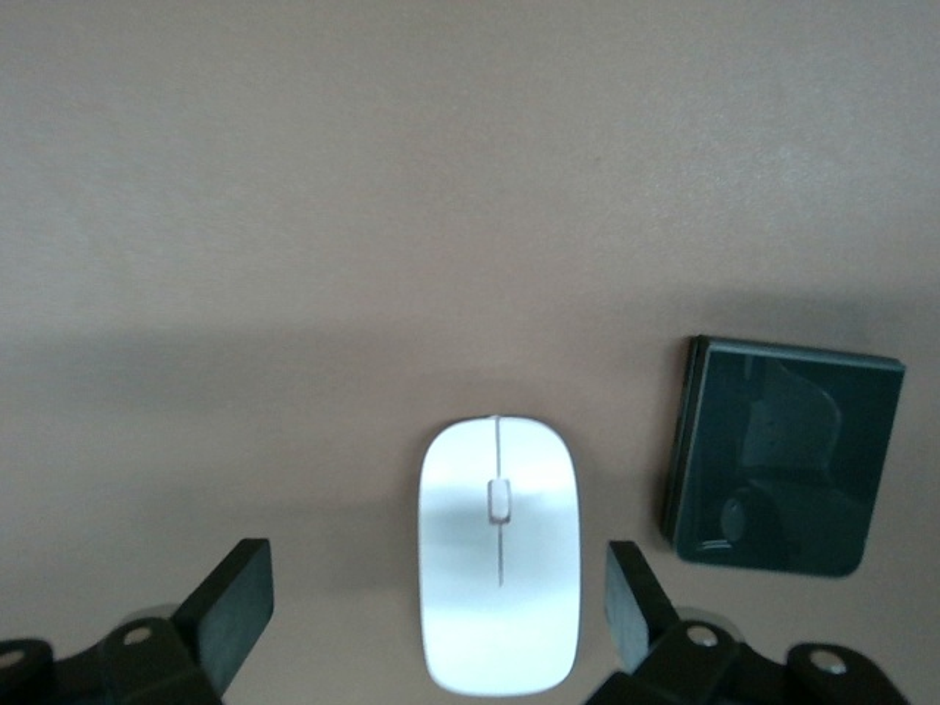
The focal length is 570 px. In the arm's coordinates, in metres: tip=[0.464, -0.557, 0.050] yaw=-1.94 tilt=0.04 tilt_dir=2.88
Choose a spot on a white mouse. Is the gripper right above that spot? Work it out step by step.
White mouse: pixel (497, 552)
Going straight down, the gripper lands at: (444, 527)
Offset right in the picture: about 0.018 m
Offset up in the picture: about -0.009 m
Picture right, in the arm's axes = (cos(yaw), sin(yaw)) = (cos(-1.94), sin(-1.94)) = (-0.361, -0.933)
Picture up, in the arm's axes = (-sin(yaw), cos(yaw)) = (0.933, -0.361)
Move = offset right * picture right + offset up * picture up = 0.018 * (-0.361, -0.933) + (-0.009) * (0.933, -0.361) = (-0.015, -0.014) m
New position = tip + move = (0.464, -0.557) + (-0.015, -0.014) = (0.449, -0.571) m
Length of the move = sqrt((-0.015)^2 + (-0.014)^2) = 0.021 m
Lined up (within 0.02 m)? 0.021 >= 0.02, so no
